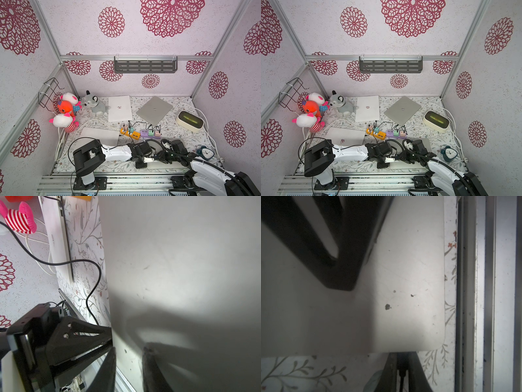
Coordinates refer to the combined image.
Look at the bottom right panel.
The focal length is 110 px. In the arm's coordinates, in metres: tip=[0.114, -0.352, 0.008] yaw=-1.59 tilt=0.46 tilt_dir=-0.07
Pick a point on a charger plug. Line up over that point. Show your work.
Charger plug: pixel (402, 363)
Going straight down, the gripper lands at: (406, 351)
Gap right in the picture ~ -0.003 m
Gap up in the picture ~ 0.007 m (as if seen from straight overhead; perspective puts the point's pixel below the landing spot)
Picture right, in the arm's axes = (cos(yaw), sin(yaw)) = (cos(-1.59), sin(-1.59)) = (-0.019, -1.000)
Picture up, in the arm's axes = (-sin(yaw), cos(yaw)) = (1.000, -0.019)
Move = gap right * picture right + gap up * picture up = -0.003 * (-0.019, -1.000) + 0.007 * (1.000, -0.019) = (0.007, 0.003) m
New position = tip + move = (0.114, -0.352) + (0.007, 0.003) = (0.121, -0.349) m
Distance to move = sqrt(0.007**2 + 0.003**2) = 0.008 m
Lined up to begin with (within 0.02 m)? 0.008 < 0.02, so yes
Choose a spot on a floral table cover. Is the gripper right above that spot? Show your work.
Floral table cover: pixel (299, 371)
Going straight down, the gripper lands at: (406, 351)
Gap right in the picture ~ -0.096 m
Gap up in the picture ~ -0.014 m
Picture right, in the arm's axes = (cos(yaw), sin(yaw)) = (cos(-1.59), sin(-1.59)) = (-0.019, -1.000)
Picture up, in the arm's axes = (-sin(yaw), cos(yaw)) = (1.000, -0.019)
Move = gap right * picture right + gap up * picture up = -0.096 * (-0.019, -1.000) + (-0.014) * (1.000, -0.019) = (-0.012, 0.096) m
New position = tip + move = (0.114, -0.352) + (-0.012, 0.096) = (0.102, -0.256) m
Distance to move = sqrt((-0.012)**2 + 0.096**2) = 0.097 m
Lined up (within 0.02 m)? 0.097 >= 0.02, so no
